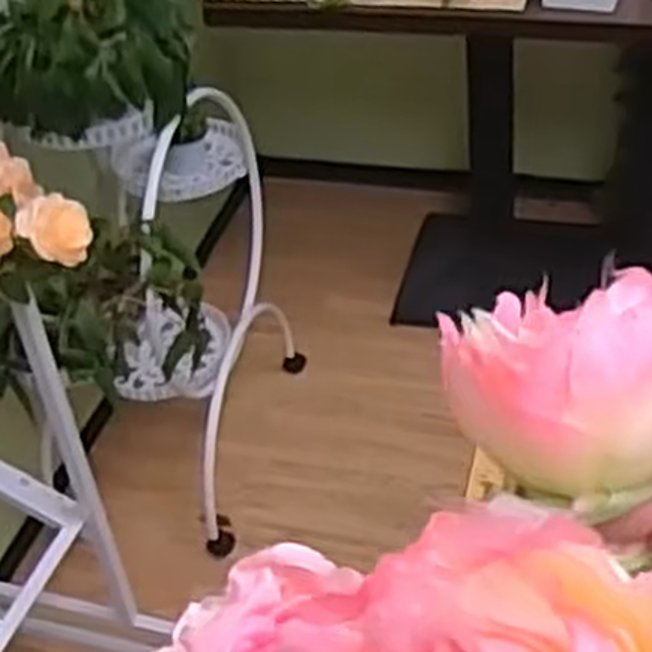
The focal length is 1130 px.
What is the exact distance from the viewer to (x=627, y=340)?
30.5 cm

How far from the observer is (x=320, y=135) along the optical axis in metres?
2.422

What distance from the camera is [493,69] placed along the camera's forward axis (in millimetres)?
2201

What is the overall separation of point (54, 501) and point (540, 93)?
1300 mm

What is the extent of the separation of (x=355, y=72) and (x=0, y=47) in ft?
3.037

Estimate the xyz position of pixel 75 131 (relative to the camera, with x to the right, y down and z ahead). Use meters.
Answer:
(-0.345, -0.269, 1.595)

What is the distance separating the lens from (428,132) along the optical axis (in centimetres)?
229.5

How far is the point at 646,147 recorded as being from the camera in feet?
7.455

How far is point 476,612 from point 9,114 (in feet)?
4.897

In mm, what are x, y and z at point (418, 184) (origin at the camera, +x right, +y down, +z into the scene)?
(201, -305, 2438)

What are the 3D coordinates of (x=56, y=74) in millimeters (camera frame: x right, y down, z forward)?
(-354, -331, 1520)

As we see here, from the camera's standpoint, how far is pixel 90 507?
4.943ft

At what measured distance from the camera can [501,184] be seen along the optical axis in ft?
7.670

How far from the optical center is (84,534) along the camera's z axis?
4.970 feet

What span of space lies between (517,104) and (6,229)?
1391 mm

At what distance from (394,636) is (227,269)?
244.5cm

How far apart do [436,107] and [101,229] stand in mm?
888

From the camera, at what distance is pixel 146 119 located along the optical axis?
1.603 metres
